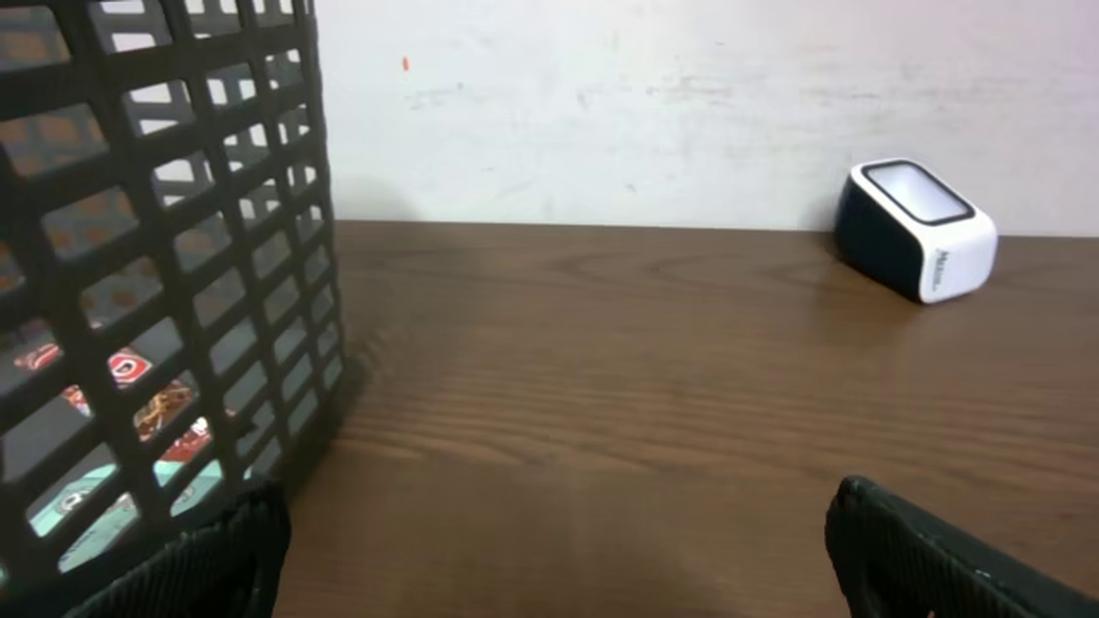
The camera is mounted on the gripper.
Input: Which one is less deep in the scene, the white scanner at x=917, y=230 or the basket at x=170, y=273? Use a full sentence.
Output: Depth-wise, of the white scanner at x=917, y=230 and the basket at x=170, y=273, the nearer is the basket.
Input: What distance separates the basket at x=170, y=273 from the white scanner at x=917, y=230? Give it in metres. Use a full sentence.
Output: The basket at x=170, y=273 and the white scanner at x=917, y=230 sit about 0.50 m from each other.
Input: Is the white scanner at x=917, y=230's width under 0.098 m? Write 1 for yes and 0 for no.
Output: 0
